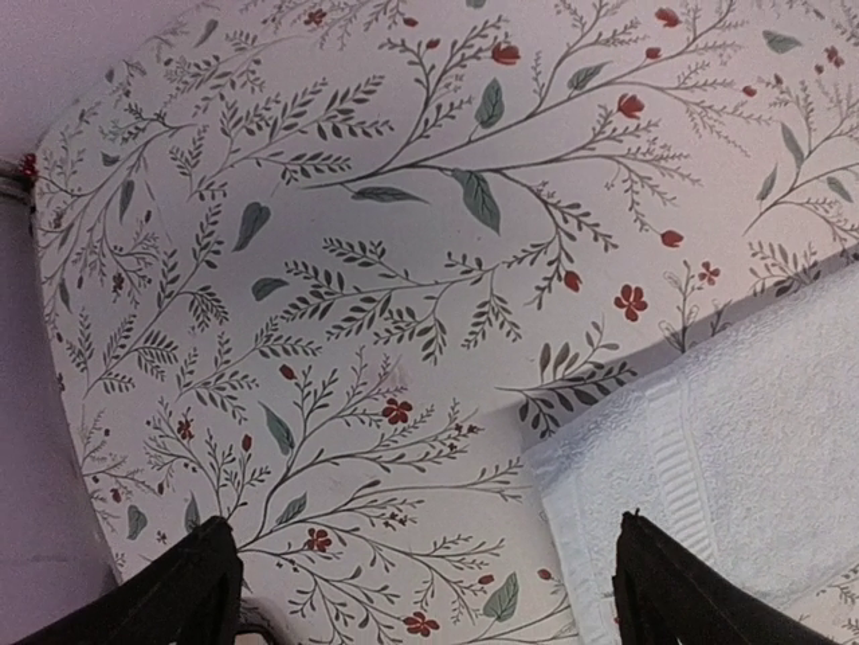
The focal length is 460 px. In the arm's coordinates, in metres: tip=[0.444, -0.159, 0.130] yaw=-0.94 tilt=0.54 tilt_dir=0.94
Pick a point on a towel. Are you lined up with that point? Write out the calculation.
Towel: at (732, 444)
Going straight down, the gripper lands at: (475, 438)
Gap right in the picture ≈ 0.134 m
Gap up in the picture ≈ -0.008 m
Picture right, in the arm's axes = (cos(yaw), sin(yaw)) = (cos(-0.94), sin(-0.94)) = (0.590, -0.808)
Picture up, in the arm's axes = (-sin(yaw), cos(yaw)) = (0.808, 0.590)
Move = gap right × picture right + gap up × picture up = 0.134 × (0.590, -0.808) + (-0.008) × (0.808, 0.590) = (0.073, -0.113) m
Target = tip + move = (0.444, -0.159) + (0.073, -0.113) = (0.517, -0.272) m
Length of the move = √(0.073² + (-0.113)²) = 0.135 m
Lined up (within 0.02 m)? 0.135 ≥ 0.02, so no
